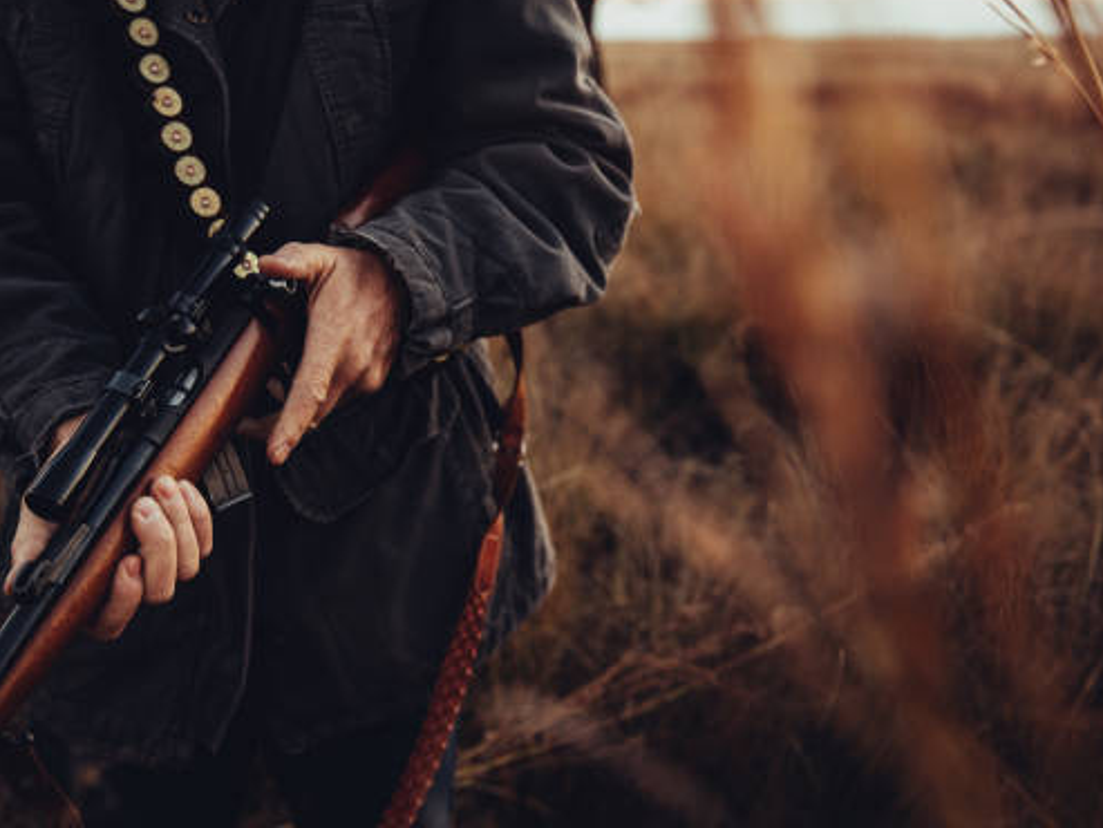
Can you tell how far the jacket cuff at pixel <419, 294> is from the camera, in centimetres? 79.1
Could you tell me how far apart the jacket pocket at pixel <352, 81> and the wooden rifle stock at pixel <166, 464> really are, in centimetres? 30.6
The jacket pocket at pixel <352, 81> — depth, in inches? 33.3
